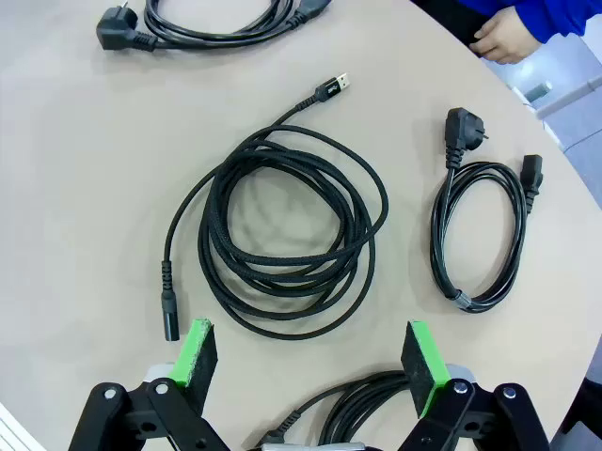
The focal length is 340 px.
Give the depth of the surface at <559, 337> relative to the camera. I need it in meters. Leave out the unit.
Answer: 0.298
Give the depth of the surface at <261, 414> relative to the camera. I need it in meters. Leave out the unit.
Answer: 0.238
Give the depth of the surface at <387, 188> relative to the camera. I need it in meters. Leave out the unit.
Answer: 0.277
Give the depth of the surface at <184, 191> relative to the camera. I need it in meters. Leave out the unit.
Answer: 0.248
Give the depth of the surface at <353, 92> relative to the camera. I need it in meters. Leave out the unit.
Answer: 0.284
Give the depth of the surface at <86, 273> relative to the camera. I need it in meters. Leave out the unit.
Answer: 0.227
